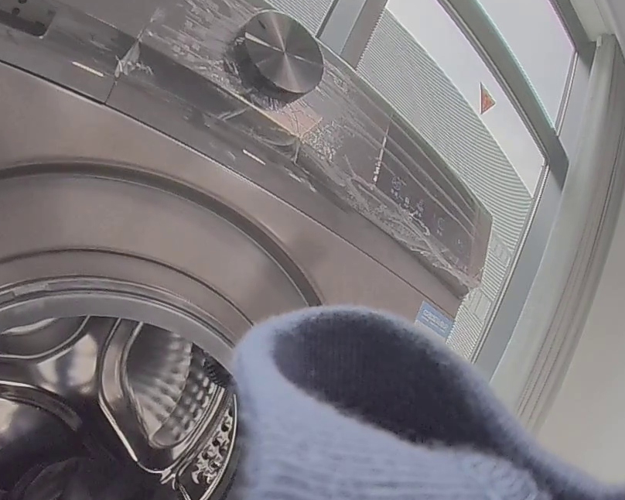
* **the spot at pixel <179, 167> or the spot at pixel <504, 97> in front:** The spot at pixel <179, 167>
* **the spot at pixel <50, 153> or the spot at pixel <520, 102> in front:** The spot at pixel <50, 153>
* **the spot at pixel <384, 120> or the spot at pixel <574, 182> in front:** The spot at pixel <384, 120>
